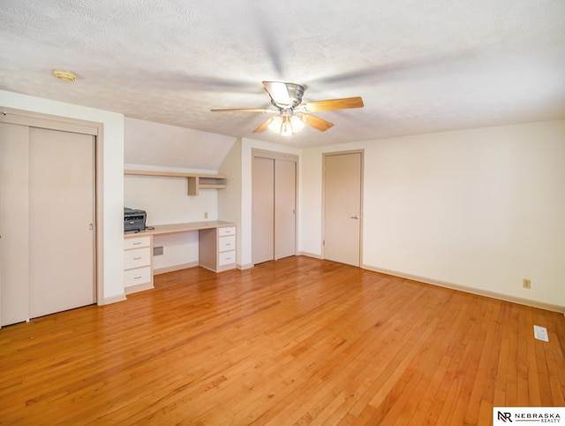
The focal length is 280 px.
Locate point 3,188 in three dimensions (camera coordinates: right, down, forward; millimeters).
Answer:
(-2764, -240, 2725)

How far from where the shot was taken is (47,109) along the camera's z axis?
2885mm

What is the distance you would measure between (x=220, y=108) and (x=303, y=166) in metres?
3.06

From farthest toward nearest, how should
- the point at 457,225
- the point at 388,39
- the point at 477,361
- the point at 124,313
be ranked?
the point at 457,225, the point at 124,313, the point at 477,361, the point at 388,39

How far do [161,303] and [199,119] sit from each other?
2.37 meters

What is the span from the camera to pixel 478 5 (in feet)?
4.43

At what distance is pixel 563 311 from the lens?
3.29m

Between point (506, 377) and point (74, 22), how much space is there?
3.77m

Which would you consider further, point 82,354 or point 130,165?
point 130,165

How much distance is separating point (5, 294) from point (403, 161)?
5.32 metres

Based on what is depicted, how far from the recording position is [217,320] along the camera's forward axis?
9.96 feet

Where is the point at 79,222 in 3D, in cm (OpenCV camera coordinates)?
(-236, 11, 319)

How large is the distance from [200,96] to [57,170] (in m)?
1.84

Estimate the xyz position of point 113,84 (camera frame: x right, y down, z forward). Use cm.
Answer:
(-148, -113, 242)

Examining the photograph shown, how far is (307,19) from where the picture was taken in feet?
4.83

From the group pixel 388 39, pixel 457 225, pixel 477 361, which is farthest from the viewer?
pixel 457 225

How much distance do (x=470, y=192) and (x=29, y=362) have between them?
5.21 meters

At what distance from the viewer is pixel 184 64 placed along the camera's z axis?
202cm

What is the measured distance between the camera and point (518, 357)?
7.90ft

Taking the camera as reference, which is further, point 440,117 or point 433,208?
point 433,208

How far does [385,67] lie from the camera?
202 centimetres

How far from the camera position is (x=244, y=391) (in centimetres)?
197

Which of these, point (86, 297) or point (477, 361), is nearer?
point (477, 361)
